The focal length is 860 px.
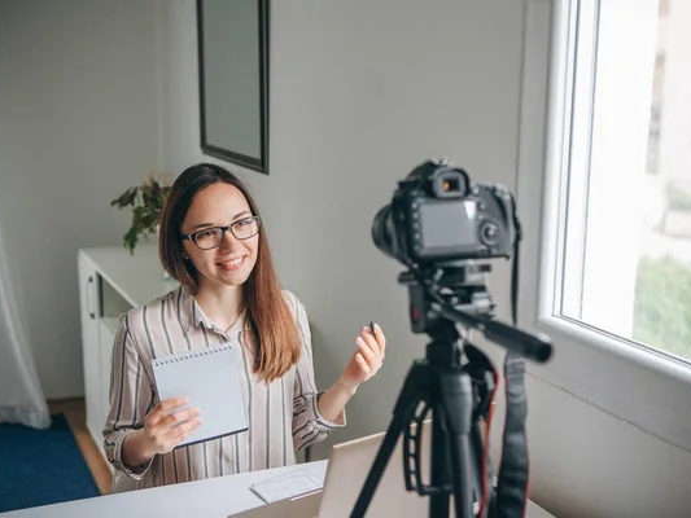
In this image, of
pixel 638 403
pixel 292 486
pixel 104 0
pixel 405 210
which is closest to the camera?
pixel 405 210

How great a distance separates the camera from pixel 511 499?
3.60ft

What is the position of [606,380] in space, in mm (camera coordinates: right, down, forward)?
(407, 189, 1333)

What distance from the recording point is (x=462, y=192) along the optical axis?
3.17 ft

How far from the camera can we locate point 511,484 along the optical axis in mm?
1087

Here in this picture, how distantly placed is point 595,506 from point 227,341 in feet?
2.40

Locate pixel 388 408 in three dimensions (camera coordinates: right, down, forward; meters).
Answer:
(0.10, 0.35, 2.02)

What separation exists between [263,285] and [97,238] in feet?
8.12

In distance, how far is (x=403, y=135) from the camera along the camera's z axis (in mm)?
1890

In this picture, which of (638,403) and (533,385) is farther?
(533,385)

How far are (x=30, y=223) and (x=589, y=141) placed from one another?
2.98 m

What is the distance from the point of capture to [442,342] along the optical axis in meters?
0.99

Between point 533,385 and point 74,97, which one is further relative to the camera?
point 74,97

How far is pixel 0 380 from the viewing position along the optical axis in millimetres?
3627

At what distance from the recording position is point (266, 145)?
262 cm

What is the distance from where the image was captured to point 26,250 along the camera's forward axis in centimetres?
385

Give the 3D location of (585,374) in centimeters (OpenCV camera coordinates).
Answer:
(39, 19, 138)

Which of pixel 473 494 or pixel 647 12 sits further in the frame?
pixel 647 12

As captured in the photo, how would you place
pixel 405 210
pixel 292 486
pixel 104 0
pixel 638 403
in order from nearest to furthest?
pixel 405 210
pixel 638 403
pixel 292 486
pixel 104 0

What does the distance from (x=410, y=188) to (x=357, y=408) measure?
1317 millimetres

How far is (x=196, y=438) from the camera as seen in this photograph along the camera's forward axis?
1501 millimetres

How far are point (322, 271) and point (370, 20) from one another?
27.2 inches

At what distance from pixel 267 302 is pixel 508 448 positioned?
72cm
